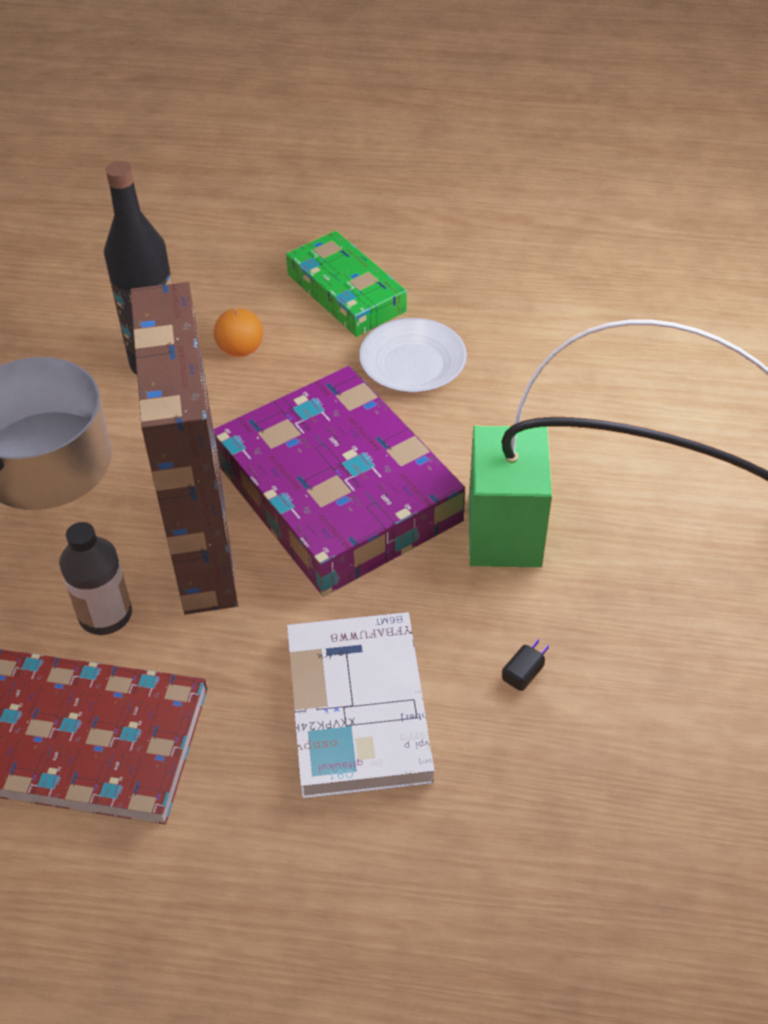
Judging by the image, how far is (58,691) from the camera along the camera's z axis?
1324 mm

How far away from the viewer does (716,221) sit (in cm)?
186.2

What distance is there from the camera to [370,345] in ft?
5.483

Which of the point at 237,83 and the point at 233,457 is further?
the point at 237,83

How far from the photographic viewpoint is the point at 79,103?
2.084 metres

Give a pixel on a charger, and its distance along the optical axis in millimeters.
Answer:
(524, 666), 1335 millimeters

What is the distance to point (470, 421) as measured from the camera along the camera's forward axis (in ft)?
5.257

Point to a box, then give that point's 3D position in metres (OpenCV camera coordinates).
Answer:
(339,479), at (-0.052, -0.038, 1.456)

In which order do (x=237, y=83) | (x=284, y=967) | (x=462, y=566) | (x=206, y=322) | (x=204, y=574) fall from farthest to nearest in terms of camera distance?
(x=237, y=83) → (x=206, y=322) → (x=462, y=566) → (x=204, y=574) → (x=284, y=967)

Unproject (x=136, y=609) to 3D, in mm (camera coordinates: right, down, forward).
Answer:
(-280, 110, 1419)

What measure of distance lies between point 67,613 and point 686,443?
713 millimetres

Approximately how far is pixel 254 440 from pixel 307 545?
17.5 cm

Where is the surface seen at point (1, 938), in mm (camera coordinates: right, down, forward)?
(-359, 400, 1177)

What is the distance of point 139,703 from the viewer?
1.313 meters

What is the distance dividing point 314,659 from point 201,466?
252 mm

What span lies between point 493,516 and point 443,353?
368 millimetres

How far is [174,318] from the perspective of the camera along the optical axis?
127.7cm

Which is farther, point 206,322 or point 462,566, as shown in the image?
point 206,322

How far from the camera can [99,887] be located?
3.962 ft
